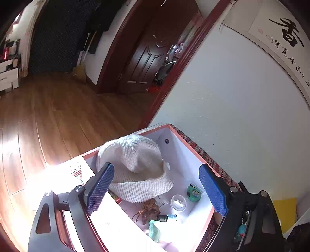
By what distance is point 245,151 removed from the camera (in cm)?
66.7

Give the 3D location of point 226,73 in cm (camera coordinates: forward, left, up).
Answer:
(66.1, -49.9, 40.3)

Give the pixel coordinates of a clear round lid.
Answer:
[178, 202]

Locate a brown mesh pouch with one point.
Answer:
(149, 208)

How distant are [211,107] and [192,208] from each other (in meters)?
0.650

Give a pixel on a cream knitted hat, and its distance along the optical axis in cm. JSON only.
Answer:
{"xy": [134, 166], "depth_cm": 27.7}

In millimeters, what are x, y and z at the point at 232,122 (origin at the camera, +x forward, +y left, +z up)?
(695, -525, 60)

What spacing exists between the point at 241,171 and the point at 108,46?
1.899 m

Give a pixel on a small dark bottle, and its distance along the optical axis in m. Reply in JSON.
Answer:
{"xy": [167, 217], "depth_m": 0.297}

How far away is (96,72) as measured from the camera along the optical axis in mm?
1371

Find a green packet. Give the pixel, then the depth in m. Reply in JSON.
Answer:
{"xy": [155, 228], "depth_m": 0.265}

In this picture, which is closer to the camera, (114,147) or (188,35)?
(114,147)

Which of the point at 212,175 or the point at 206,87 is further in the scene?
the point at 206,87

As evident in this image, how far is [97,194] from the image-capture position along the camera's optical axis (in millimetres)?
73

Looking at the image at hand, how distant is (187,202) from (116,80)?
167.6 centimetres

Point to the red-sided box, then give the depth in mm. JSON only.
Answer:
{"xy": [185, 155], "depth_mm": 467}

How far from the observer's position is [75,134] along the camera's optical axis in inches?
34.76

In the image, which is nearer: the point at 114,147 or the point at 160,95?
the point at 114,147

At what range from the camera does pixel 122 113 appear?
1445 millimetres

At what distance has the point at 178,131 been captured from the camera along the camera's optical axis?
0.804 meters

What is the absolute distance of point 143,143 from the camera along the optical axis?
0.262m

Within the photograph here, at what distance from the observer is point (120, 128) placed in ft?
4.048

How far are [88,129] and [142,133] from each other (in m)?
0.863
